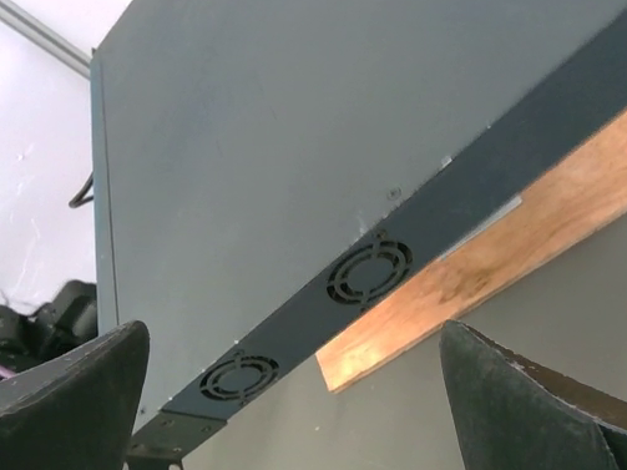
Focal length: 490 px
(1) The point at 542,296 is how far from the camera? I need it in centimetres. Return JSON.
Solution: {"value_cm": 44.1}
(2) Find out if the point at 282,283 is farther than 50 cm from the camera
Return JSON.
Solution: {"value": false}
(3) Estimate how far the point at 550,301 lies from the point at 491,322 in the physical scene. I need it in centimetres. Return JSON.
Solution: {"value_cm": 5.5}
